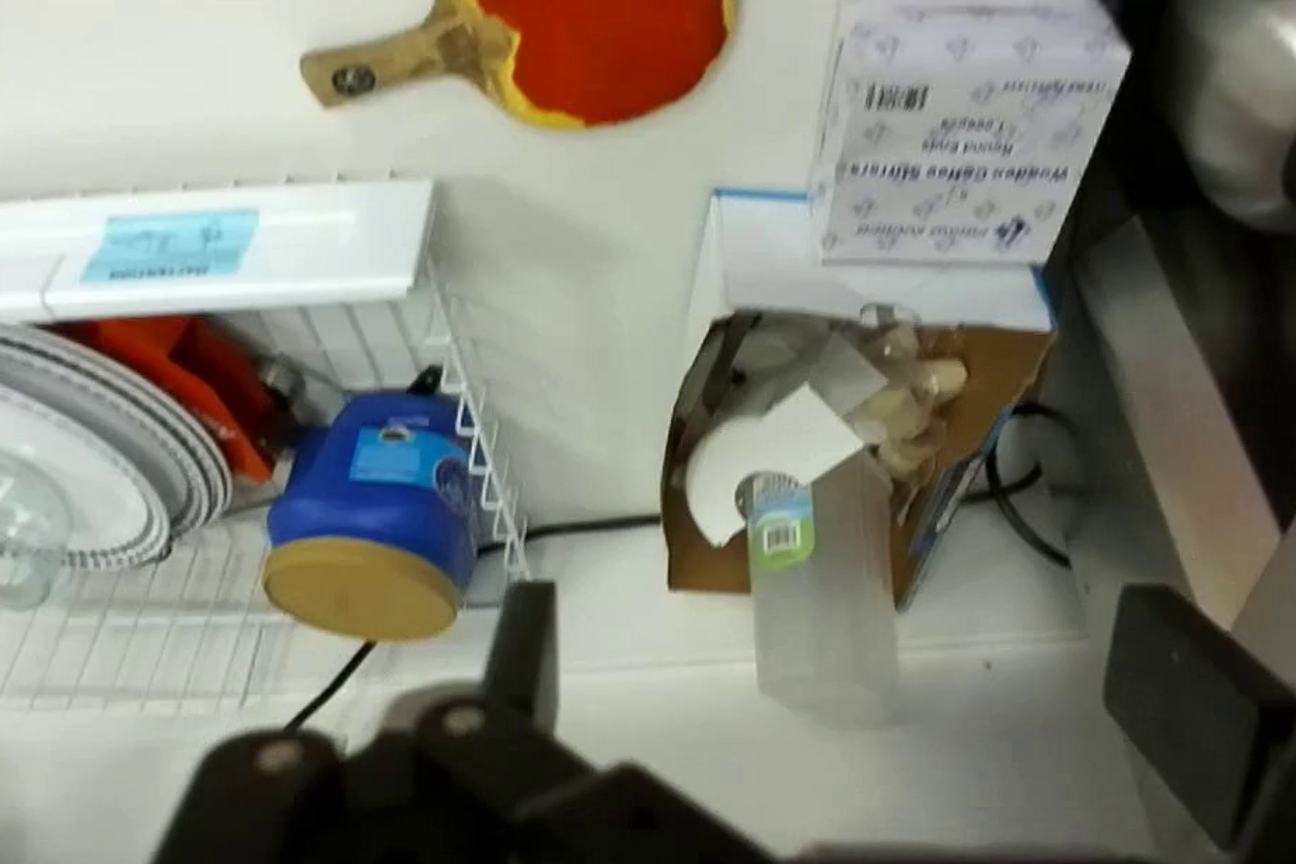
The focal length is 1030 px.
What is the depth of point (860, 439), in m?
0.759
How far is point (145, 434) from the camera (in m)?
0.722
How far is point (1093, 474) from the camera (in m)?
0.781
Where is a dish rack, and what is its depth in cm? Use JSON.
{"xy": [160, 635], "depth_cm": 101.1}
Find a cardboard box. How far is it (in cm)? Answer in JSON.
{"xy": [975, 305], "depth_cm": 65.5}
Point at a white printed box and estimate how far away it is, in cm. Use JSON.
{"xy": [970, 95], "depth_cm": 57.2}
